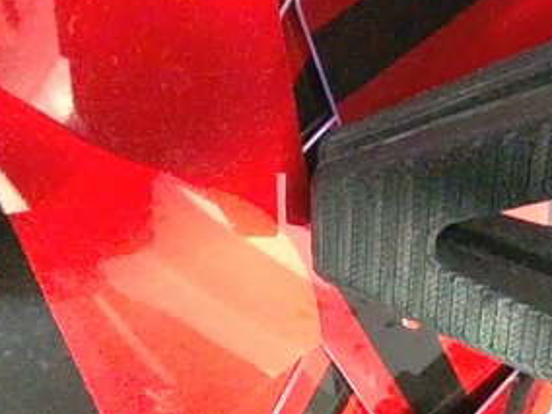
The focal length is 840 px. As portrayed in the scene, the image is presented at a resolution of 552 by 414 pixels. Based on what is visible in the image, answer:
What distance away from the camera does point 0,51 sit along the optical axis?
75 mm

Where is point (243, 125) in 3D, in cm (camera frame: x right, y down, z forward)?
(-0.4, -0.9, 9.6)

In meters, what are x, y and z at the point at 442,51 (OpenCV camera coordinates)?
(0.023, -0.021, 0.115)

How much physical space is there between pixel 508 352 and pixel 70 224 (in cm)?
5.3

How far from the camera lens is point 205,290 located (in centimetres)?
10.3

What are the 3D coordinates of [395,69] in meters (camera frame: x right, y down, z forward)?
(0.016, -0.018, 0.111)

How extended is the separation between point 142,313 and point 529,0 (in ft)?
0.237

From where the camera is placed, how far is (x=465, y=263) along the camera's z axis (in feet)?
0.332

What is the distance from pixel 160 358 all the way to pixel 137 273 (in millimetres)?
14

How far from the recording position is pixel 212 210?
0.323 feet

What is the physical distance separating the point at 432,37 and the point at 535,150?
0.030 metres

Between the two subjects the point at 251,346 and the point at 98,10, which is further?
the point at 251,346

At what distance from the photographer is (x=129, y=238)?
0.303ft

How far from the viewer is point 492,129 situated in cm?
9.1

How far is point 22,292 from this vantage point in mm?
87

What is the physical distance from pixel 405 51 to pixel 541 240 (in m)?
0.031

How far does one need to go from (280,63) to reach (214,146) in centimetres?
1.2

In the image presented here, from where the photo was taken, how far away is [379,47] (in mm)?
107

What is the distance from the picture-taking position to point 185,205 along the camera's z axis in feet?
0.314

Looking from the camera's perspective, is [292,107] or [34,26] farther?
[292,107]
